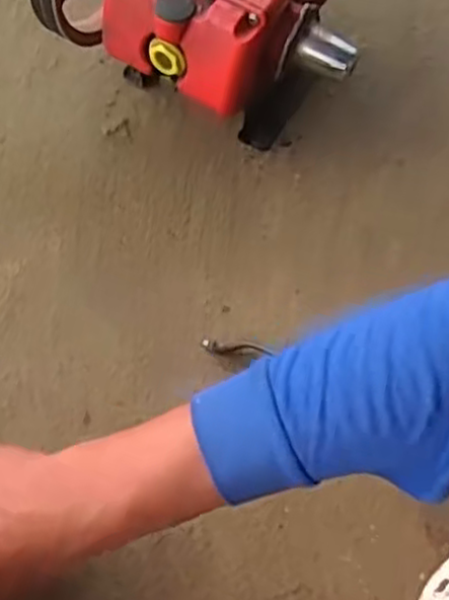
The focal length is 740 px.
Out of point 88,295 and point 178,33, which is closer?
point 178,33

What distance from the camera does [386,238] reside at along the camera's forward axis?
694mm

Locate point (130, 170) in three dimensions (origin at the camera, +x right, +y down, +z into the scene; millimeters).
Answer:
(-91, -124, 697)

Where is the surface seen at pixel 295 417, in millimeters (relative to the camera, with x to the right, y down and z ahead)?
(35, 58, 380)

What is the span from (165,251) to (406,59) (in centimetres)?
34.7

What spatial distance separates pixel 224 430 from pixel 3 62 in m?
0.53

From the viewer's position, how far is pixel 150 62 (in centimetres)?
61.9

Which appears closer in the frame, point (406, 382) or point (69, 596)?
point (406, 382)

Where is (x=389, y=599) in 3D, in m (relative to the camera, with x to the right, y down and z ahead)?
(0.118, 0.215, 0.559)

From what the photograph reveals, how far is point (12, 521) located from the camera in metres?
0.40

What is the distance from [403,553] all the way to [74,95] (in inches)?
20.34

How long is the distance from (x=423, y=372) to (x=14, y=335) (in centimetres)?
37.0

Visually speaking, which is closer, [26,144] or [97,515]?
[97,515]

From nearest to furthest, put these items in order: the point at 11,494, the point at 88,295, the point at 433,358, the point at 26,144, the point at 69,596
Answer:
1. the point at 433,358
2. the point at 11,494
3. the point at 69,596
4. the point at 88,295
5. the point at 26,144

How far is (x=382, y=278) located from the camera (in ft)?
2.23

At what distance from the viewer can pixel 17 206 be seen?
67.5 cm

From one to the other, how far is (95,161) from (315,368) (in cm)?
40.2

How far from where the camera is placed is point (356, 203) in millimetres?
706

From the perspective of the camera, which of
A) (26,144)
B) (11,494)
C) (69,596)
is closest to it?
(11,494)

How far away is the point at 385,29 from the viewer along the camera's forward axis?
0.81 meters

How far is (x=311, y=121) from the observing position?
2.406 ft

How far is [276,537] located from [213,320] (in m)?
0.18

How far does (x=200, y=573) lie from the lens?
0.56 m
